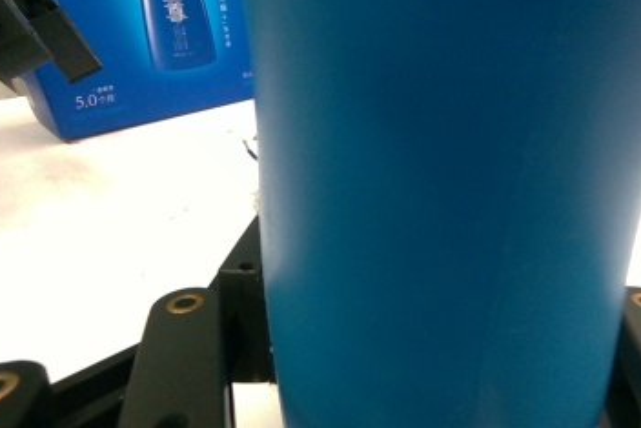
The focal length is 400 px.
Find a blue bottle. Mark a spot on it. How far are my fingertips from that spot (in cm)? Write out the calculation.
Where the fingertips would meet: at (389, 239), depth ≈ 11.2 cm
Blue bottle: at (181, 40), depth ≈ 38.6 cm
Forward = object depth - fingertip depth = 38.6 - 11.2 = 27.4 cm
Right of the fingertips ≈ -18.2 cm
Down from the fingertips ≈ -17.5 cm
Straight-line distance = √(forward² + right² + down²) = √(27.4² + (-18.2)² + (-17.5)²) = 37.3 cm
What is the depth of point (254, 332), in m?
0.083
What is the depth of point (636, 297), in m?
0.077
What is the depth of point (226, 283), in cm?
8.3
